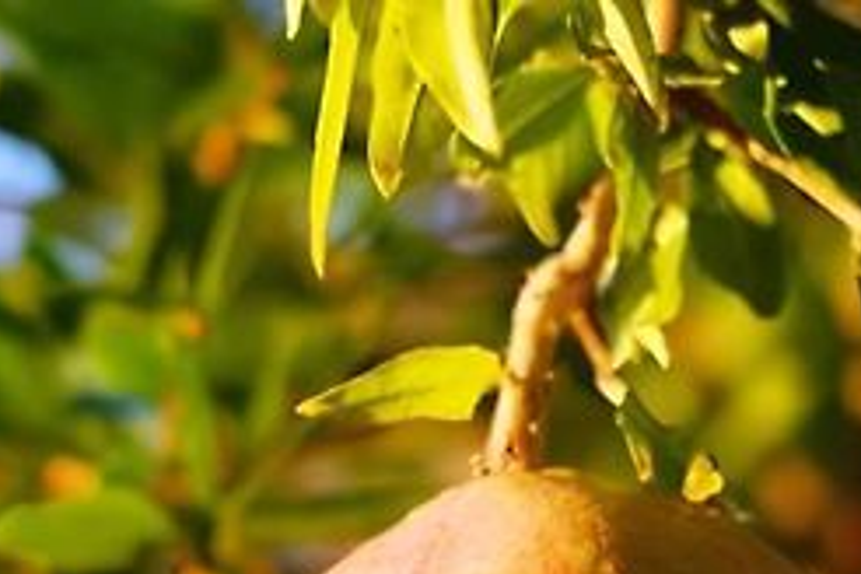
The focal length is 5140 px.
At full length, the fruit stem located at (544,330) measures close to 3.8 centimetres.
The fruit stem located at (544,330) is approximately 0.6 centimetres in width.
